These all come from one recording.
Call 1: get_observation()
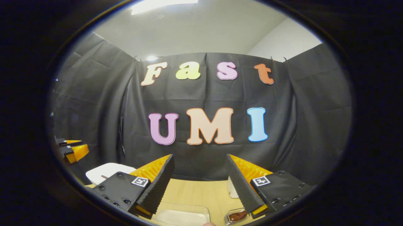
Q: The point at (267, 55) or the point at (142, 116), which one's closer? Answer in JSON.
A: {"estimate": "point at (142, 116)"}
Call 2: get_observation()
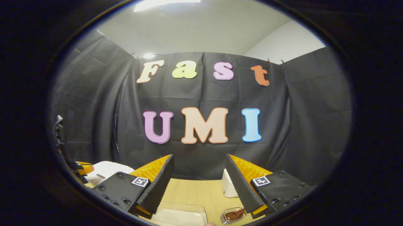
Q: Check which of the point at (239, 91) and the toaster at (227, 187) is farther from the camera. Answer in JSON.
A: {"estimate": "point at (239, 91)"}
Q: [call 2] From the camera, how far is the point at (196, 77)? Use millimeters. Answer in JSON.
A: {"estimate_mm": 881}
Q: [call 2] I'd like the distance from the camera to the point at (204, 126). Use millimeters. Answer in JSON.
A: {"estimate_mm": 778}
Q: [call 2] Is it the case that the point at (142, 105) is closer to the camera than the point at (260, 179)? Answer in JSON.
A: {"estimate": false}
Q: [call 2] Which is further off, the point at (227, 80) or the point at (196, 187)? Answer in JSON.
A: {"estimate": "point at (227, 80)"}
